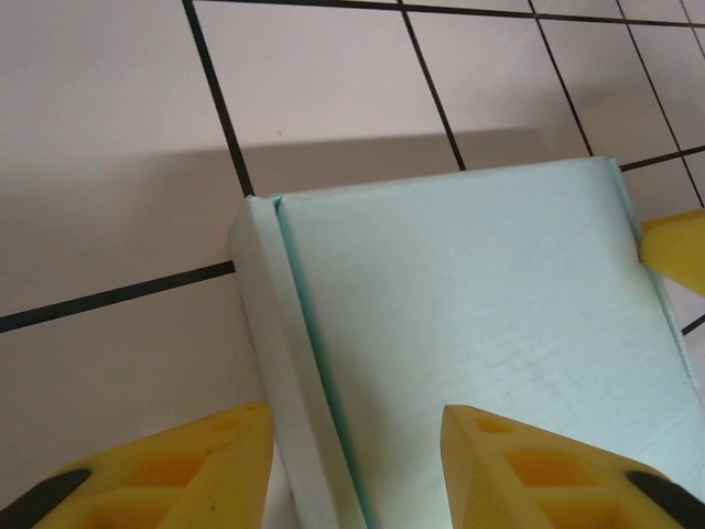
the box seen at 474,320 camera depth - 12.4 cm.
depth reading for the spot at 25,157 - 12.2 cm.
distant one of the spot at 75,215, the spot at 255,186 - The spot at 255,186.
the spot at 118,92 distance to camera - 13.7 cm.
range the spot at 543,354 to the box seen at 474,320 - 2.8 cm.
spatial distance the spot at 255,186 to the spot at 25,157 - 6.5 cm.
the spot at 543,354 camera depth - 13.2 cm.
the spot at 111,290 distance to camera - 12.4 cm.
